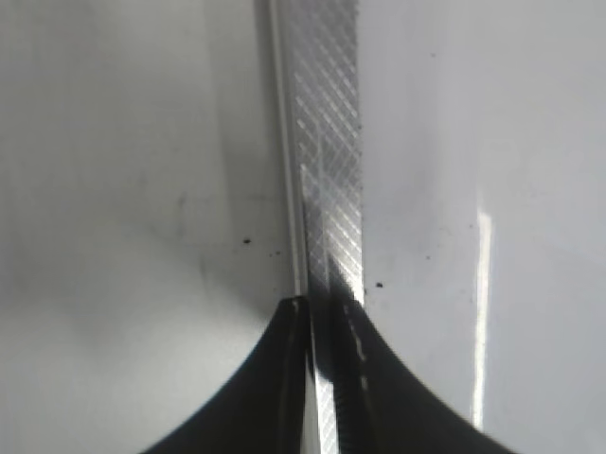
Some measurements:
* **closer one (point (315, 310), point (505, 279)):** point (315, 310)
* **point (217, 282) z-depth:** 12 cm
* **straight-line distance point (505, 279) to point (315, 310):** 6 cm
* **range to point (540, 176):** 13 cm
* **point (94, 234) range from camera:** 11 cm
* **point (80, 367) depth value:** 12 cm
